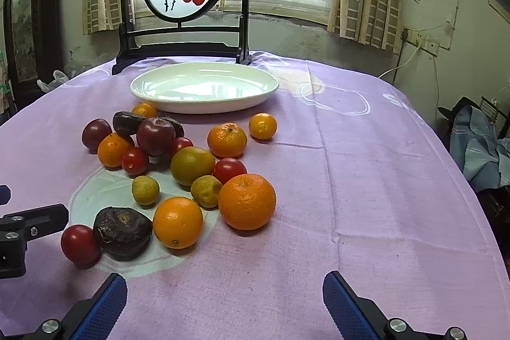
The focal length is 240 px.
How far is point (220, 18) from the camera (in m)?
0.936
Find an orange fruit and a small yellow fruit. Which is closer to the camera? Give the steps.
Orange fruit: pixel (248, 197), depth ≈ 17.6 cm
Small yellow fruit: pixel (144, 187), depth ≈ 20.2 cm
Depths: 17.6 < 20.2
Answer: orange fruit
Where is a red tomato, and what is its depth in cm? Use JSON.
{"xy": [78, 244], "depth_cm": 15.0}
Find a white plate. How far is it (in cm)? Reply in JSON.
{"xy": [195, 88], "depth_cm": 41.3}
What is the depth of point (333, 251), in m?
0.180
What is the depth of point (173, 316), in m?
0.144
